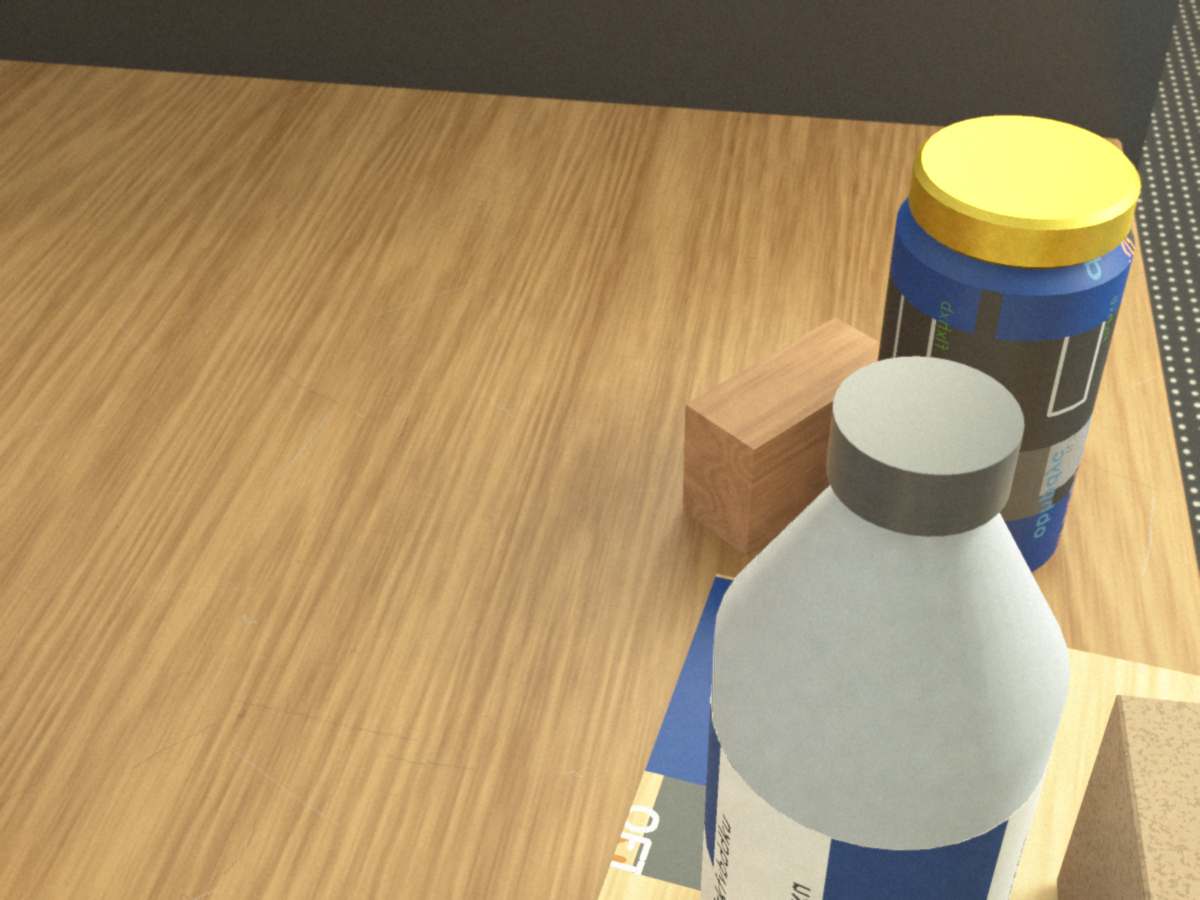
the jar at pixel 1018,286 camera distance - 377 millimeters
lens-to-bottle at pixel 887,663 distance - 240 millimeters
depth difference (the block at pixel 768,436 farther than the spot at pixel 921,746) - 198 millimeters
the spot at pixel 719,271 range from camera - 589 millimeters
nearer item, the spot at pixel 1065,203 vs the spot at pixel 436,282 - the spot at pixel 1065,203
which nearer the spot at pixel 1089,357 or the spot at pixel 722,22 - the spot at pixel 1089,357
